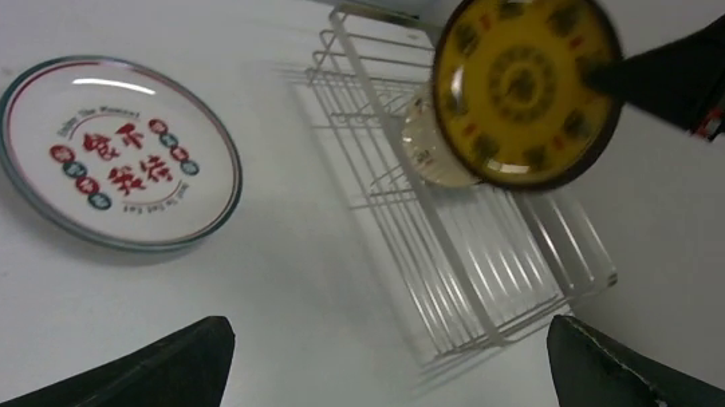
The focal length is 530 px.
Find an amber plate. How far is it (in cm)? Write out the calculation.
Pixel: (520, 118)
Edges: (433, 78), (583, 82)
Size in the image = √((583 - 433)² + (82 - 78)²) = 150 px
Physical size ≈ 10.4 cm
Depth = focal length × physical size / size in the image = 530 × 10.4 / 150 = 36.7 cm
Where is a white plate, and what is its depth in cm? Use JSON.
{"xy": [110, 147], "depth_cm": 40.6}
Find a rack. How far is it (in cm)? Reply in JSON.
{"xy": [488, 261], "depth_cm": 70.5}
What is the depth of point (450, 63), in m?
0.368
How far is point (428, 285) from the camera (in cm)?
60.4
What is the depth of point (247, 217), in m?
0.479
